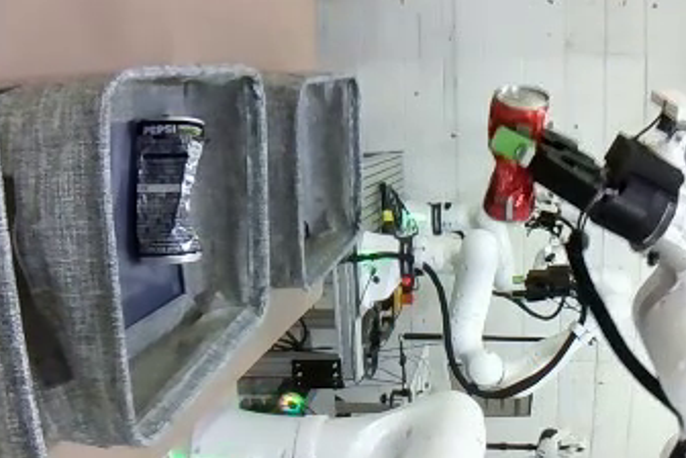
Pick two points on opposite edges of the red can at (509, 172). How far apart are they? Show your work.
True size ≈ 12.3 cm
Opposite edges: (502, 219), (522, 87)
Size in the image = √((522 - 502)² + (219 - 87)²) = 134 px
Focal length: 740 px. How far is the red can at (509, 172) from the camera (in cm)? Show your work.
Distance = focal length · true size / size in the image = 740 · 12.3 / 134 = 67.9 cm
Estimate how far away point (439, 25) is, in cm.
311.4
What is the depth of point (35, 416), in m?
0.316
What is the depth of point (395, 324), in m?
2.443
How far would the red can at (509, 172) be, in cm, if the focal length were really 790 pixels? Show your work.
Distance = focal length · true size / size in the image = 790 · 12.3 / 134 = 72.5 cm
